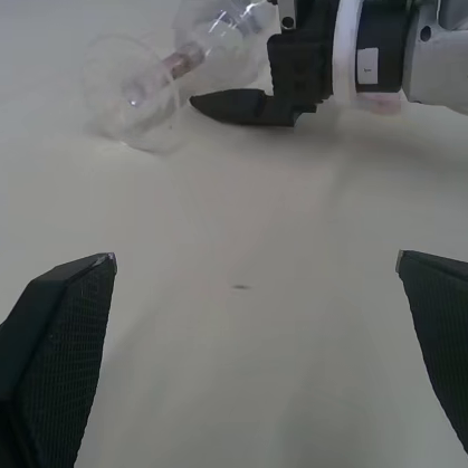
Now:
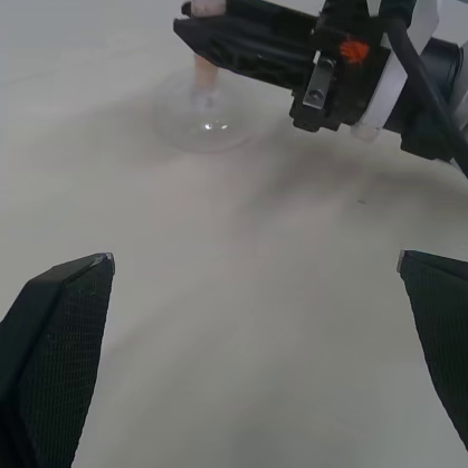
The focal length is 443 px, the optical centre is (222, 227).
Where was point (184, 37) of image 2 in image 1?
moved
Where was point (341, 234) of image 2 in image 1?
[230, 342]
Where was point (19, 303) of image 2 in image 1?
on the gripper
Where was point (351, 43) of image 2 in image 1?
moved
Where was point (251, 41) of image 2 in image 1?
moved
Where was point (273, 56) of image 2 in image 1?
moved
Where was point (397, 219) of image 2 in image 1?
[302, 295]
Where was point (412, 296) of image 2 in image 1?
on the gripper
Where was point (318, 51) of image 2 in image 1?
moved
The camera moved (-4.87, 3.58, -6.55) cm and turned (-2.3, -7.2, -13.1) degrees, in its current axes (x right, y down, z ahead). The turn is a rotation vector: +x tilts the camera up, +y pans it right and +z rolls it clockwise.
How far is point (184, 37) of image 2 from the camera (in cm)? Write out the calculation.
Match in image 1: it moved, so can't triangulate
Depth ≈ 21.2 cm
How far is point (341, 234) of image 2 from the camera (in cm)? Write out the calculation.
Match in image 1: (230, 342)
Lens distortion: small
With the camera's turn undone = (230, 342) rotated by (2.3, 7.2, 13.1) degrees = (261, 329)
Shift in y = 329 - 234 = 95 px
Pixels from centre = 329 - 227 = 102 px
Depth = (focal length * move down - pixels from centre * move ahead) / shift = (443 * 3.58 - 102 * (-6.55)) / 95 = (1585.94 - (-668.1)) / 95 = 2254.04 / 95 = 23.7 cm
